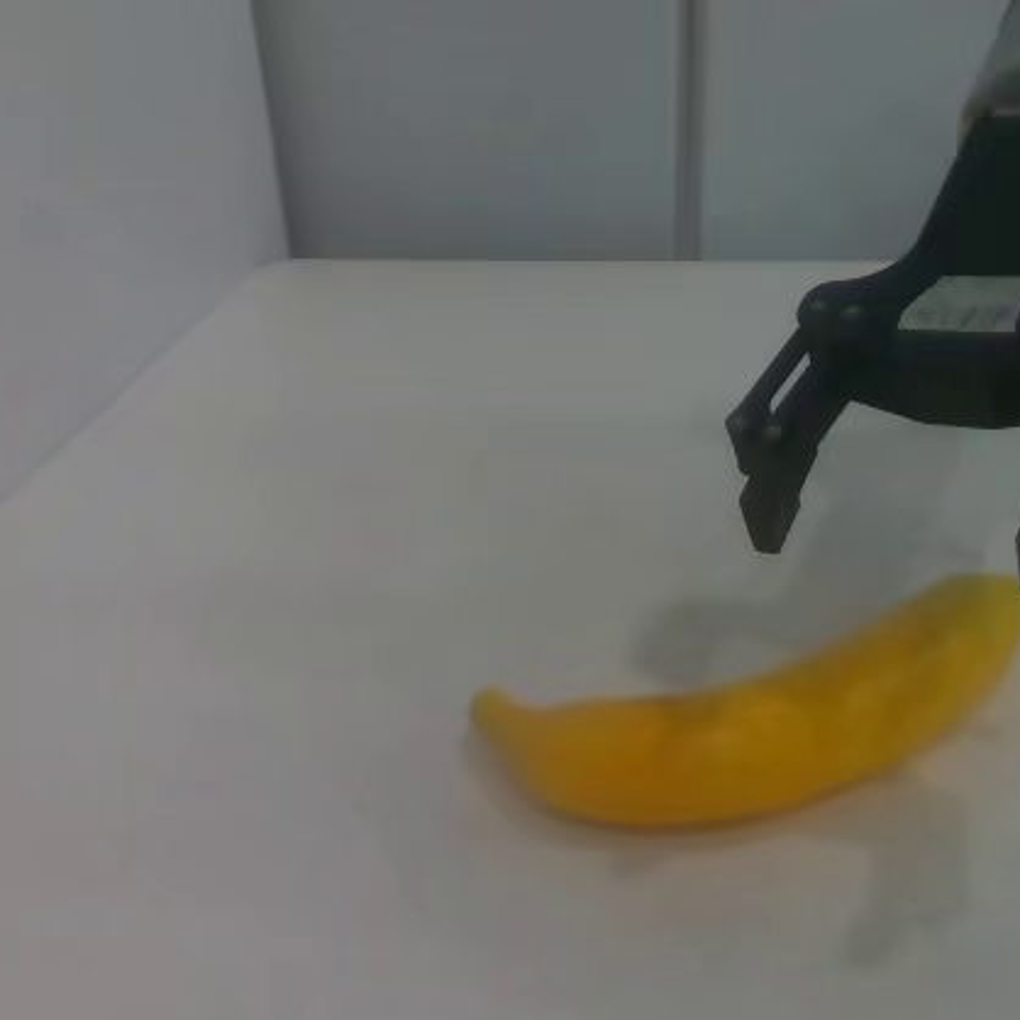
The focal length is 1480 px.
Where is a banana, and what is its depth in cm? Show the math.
Position in the image: (757, 718)
Opposite edges: (521, 778), (1010, 660)
Apparent size = √((1010 - 521)² + (778 - 660)²) = 503 px
True size ≈ 15.6 cm
Depth = focal length × true size / apparent size = 1480 × 15.6 / 503 = 45.9 cm
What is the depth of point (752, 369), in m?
0.700
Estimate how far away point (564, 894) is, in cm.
40.9
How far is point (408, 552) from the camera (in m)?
0.581
